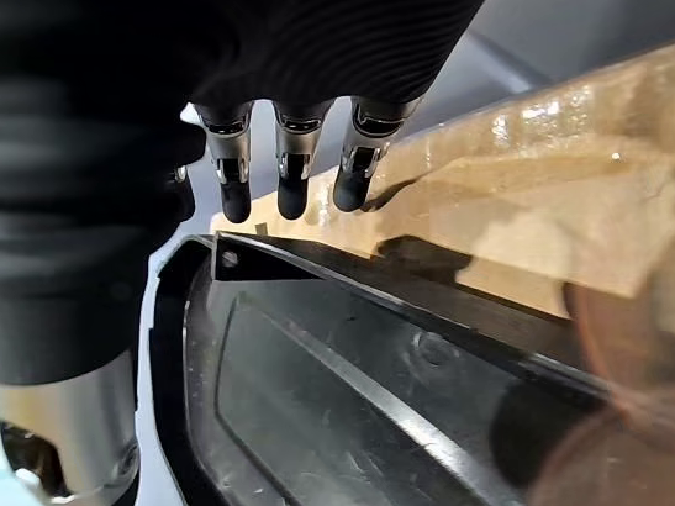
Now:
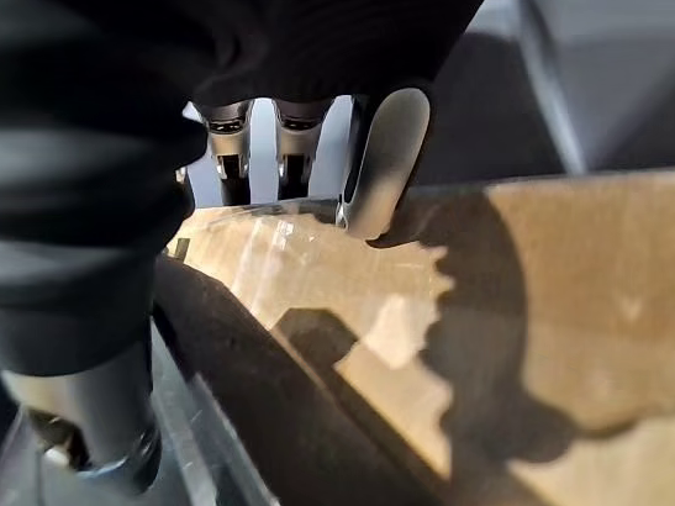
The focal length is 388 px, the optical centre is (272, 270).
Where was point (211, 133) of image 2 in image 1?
on the gripper
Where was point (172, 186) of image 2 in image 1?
on the gripper
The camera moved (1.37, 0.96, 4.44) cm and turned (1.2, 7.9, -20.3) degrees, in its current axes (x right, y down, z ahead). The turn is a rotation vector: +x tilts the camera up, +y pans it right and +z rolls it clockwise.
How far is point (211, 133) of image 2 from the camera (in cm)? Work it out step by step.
Same point in image 1: it moves with the camera, so can't triangulate
Depth ≈ 13.3 cm
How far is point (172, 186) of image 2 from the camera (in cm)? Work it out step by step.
Same point in image 1: it moves with the camera, so can't triangulate
Depth ≈ 5.8 cm
